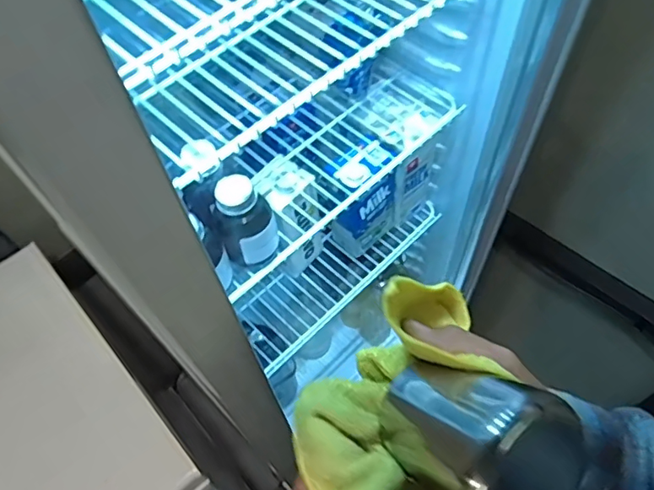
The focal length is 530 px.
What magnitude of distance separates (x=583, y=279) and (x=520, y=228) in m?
0.14

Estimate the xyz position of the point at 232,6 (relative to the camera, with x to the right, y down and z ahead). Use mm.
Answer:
(-95, -241, 534)

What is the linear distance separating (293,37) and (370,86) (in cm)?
25.4

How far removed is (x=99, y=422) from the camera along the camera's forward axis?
1.08 m

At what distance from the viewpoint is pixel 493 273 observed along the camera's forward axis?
1167mm

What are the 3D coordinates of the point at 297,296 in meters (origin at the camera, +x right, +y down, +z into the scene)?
(-0.049, 0.086, 0.873)

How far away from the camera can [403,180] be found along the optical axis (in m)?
0.82

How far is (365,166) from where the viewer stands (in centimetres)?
74.1

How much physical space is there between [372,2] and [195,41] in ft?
0.59

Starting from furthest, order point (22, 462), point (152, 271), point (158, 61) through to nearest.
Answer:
point (22, 462) > point (158, 61) > point (152, 271)

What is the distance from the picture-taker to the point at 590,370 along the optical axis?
3.567 ft

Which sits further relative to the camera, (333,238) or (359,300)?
(359,300)

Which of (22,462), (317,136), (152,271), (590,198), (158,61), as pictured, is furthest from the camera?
(22,462)

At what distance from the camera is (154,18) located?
0.54 metres

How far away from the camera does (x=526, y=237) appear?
99.9 centimetres

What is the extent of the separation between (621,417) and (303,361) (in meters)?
0.97

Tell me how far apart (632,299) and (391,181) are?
490 millimetres

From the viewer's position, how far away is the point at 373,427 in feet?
0.99

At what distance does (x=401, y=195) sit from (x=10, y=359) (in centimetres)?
81.2

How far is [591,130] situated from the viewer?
78.4 centimetres

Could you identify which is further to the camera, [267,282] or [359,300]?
[359,300]

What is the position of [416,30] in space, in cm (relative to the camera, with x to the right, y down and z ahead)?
(11.9, -28.4, 69.6)

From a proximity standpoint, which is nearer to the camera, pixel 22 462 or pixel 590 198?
pixel 590 198
